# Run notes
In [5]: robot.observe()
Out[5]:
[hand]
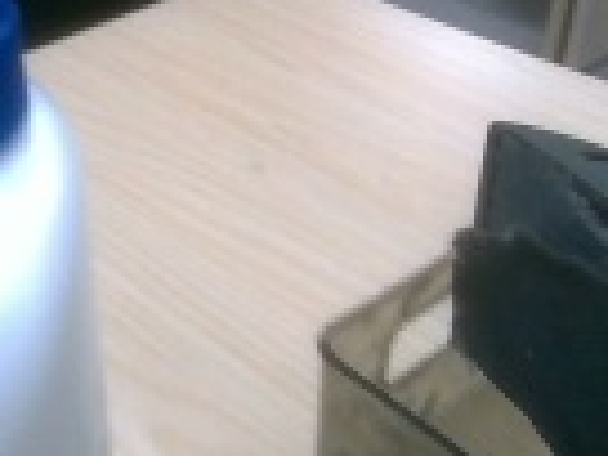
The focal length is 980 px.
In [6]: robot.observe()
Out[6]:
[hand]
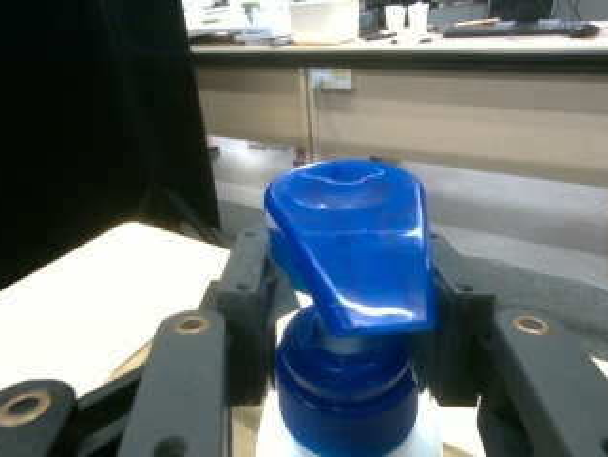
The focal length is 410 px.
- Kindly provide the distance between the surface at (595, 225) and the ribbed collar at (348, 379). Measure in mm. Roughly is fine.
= 2048
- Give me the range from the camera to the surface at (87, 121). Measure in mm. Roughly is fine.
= 1356
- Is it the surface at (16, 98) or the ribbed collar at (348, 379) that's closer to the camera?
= ribbed collar at (348, 379)
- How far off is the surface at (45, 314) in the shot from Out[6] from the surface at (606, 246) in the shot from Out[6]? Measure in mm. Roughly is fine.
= 1859
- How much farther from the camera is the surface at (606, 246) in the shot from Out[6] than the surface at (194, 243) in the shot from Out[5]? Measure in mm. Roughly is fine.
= 1157
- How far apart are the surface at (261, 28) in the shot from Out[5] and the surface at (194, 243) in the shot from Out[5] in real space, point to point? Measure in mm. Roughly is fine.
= 223
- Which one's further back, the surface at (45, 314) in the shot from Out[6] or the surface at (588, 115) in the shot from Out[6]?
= surface at (588, 115) in the shot from Out[6]
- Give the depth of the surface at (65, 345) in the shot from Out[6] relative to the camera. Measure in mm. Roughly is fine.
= 450
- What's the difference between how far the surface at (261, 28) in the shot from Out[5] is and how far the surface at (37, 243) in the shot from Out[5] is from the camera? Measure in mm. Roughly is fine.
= 498
